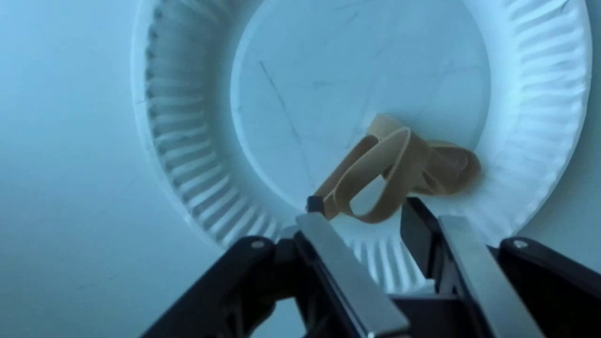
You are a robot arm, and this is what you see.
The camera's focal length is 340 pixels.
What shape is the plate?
The plate is round with a ridged rim.
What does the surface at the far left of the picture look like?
A plain, smooth, pale surface
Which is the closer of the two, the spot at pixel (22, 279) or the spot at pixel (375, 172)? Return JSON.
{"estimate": "spot at pixel (375, 172)"}
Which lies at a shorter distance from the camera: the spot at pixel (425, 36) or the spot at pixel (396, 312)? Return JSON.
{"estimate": "spot at pixel (396, 312)"}
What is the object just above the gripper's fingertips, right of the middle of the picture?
It looks like a tan rubber band, twisted into loops.
